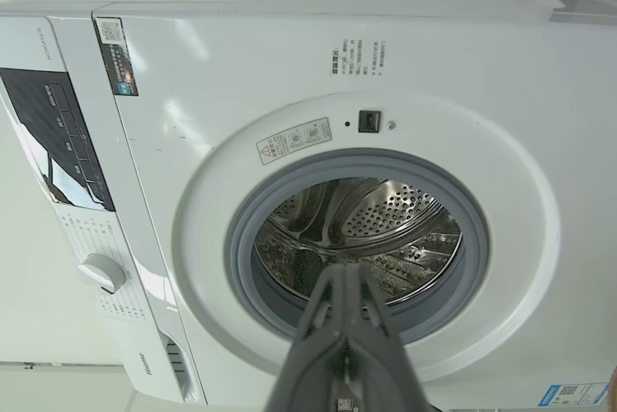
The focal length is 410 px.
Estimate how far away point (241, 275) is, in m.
0.54
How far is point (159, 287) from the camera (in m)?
0.54
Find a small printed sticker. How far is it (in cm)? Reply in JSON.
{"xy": [305, 135], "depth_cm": 42.7}
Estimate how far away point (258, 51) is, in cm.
35.7
